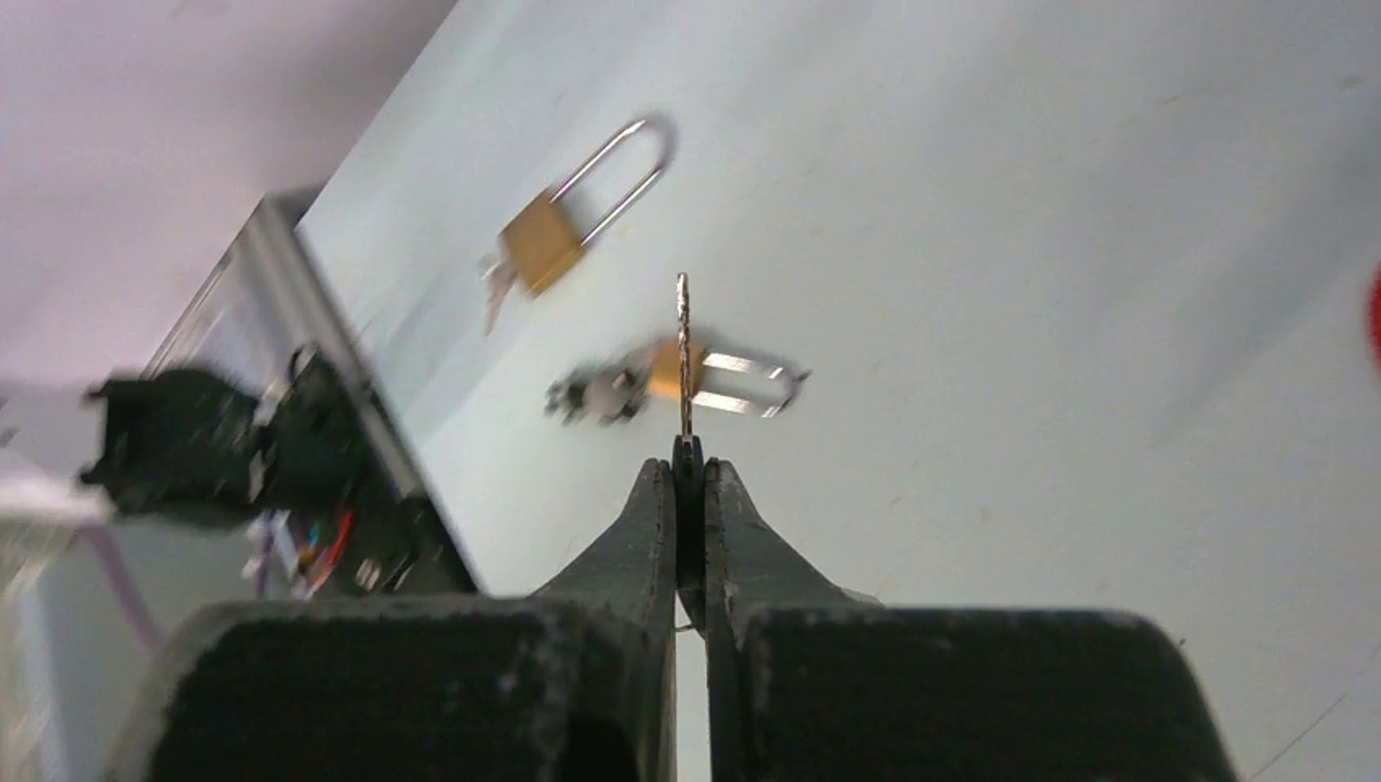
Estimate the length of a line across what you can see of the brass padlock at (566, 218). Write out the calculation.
Real size ≈ 16.1 cm
Endpoints: (488, 297), (663, 122)
Apparent size = sqrt((663 - 488)^2 + (297 - 122)^2) = 247 px
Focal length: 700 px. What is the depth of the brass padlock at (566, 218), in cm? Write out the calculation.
Depth = focal length * real size / apparent size = 700 * 16.1 / 247 = 45.6 cm
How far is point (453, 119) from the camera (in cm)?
53.0
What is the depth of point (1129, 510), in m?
0.268
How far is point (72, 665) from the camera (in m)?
0.643
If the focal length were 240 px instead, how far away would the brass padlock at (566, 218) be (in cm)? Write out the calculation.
Depth = focal length * real size / apparent size = 240 * 16.1 / 247 = 15.6 cm
